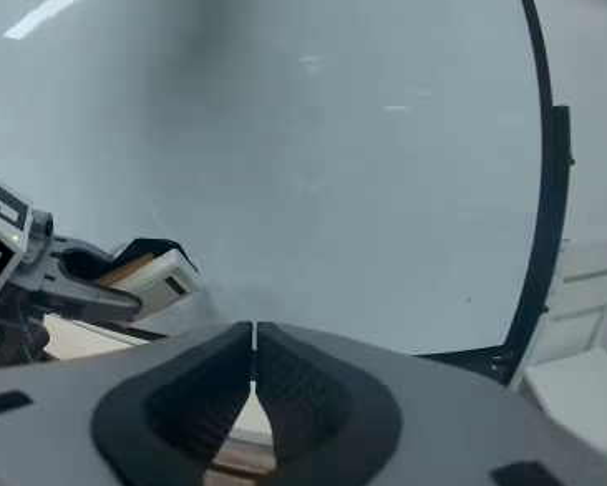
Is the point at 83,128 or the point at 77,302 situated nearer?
the point at 77,302

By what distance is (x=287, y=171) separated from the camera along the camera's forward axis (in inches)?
10.24

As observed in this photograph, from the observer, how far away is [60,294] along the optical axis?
15.6 centimetres

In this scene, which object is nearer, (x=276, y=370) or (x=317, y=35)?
(x=276, y=370)

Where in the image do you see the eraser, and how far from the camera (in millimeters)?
[146,277], 223 millimeters

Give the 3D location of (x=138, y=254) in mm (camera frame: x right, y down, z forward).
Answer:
(-171, 17, 229)

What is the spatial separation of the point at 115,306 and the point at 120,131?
8.82 inches

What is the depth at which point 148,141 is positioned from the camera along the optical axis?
0.838 feet

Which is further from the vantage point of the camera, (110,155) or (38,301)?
(110,155)

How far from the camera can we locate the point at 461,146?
240 mm

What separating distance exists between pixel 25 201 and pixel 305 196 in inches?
11.49

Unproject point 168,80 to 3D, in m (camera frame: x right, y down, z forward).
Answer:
(-0.156, -0.192, 0.230)

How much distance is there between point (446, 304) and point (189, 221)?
332mm

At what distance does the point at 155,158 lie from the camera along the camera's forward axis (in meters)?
0.26

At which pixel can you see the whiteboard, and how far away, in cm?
(261, 68), 22.5 cm

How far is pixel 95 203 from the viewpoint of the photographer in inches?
11.31

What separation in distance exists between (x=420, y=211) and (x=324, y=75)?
0.18 metres

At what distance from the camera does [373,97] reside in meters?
0.23

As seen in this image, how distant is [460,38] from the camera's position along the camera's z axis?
0.660ft
